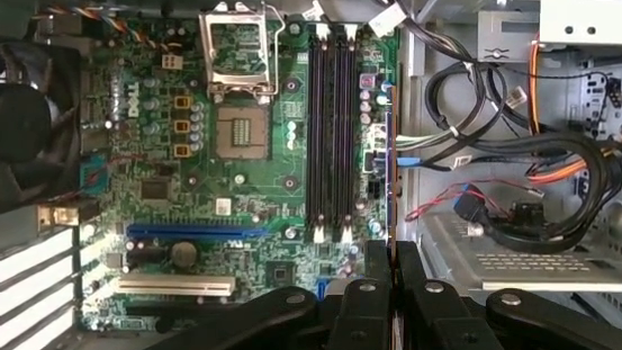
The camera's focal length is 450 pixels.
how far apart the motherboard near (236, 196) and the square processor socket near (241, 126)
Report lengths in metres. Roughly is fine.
approx. 0.05m
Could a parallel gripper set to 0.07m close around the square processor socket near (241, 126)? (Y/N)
Y
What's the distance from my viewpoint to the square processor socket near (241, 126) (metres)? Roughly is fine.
approx. 0.34m
